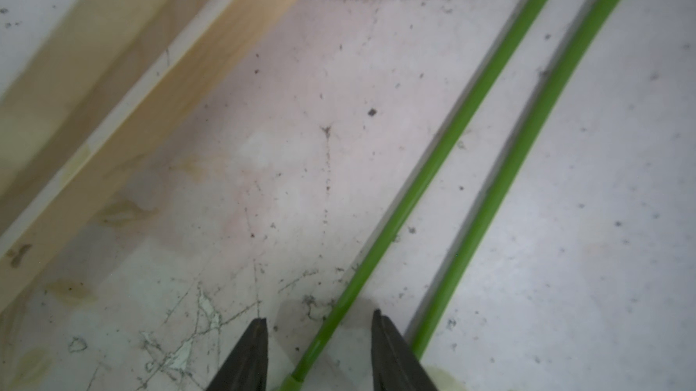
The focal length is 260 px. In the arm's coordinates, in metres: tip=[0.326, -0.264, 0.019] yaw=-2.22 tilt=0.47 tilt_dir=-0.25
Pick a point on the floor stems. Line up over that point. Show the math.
Floor stems: pixel (407, 200)
Where the gripper would land: (322, 326)
Gap right in the image: about 0.031 m
Gap up in the image: about 0.046 m
Image right, in the arm's axes = (cos(yaw), sin(yaw)) = (cos(-2.22), sin(-2.22)) = (-0.605, -0.797)
Image up, in the arm's axes = (-sin(yaw), cos(yaw)) = (0.797, -0.605)
Move = gap right * image right + gap up * image up = 0.031 * (-0.605, -0.797) + 0.046 * (0.797, -0.605) = (0.018, -0.053) m
New position = tip + move = (0.326, -0.264) + (0.018, -0.053) = (0.344, -0.317) m
Distance to move = sqrt(0.018^2 + (-0.053)^2) = 0.056 m
Lined up before moving (within 0.02 m)? 0.056 >= 0.02, so no
